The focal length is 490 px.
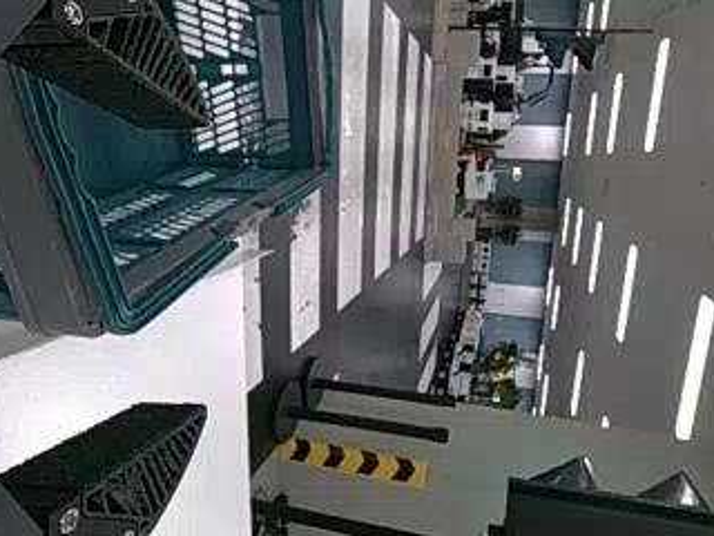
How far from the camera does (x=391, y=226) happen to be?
15.133ft

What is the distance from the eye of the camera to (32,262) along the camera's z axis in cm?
21.6

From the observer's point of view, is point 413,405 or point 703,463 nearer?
point 703,463

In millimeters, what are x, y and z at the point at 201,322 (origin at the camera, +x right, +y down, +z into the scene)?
(-176, 62, 563)

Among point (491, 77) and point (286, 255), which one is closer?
point (286, 255)

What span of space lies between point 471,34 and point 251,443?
565.4 centimetres

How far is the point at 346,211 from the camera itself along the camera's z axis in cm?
332.8

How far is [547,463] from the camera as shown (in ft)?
8.32

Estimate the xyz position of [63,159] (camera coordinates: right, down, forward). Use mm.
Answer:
(-117, -43, 199)

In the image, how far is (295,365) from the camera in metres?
2.75

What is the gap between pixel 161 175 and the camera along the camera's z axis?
1.548 ft

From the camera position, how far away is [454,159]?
7337mm

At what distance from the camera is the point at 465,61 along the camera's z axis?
6243 mm

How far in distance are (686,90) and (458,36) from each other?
8.964 ft

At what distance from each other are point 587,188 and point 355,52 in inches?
298.97

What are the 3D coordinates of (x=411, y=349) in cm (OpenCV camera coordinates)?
(73.4, 108.6, 643.9)

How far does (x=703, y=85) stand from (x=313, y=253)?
387.2 cm

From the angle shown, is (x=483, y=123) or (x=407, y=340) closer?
(x=407, y=340)

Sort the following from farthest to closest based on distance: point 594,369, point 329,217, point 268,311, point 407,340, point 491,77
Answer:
1. point 491,77
2. point 594,369
3. point 407,340
4. point 329,217
5. point 268,311

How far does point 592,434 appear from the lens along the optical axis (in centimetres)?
279.7

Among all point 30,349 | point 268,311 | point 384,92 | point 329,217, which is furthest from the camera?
point 384,92

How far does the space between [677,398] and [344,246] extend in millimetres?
3197

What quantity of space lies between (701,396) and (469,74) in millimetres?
6558
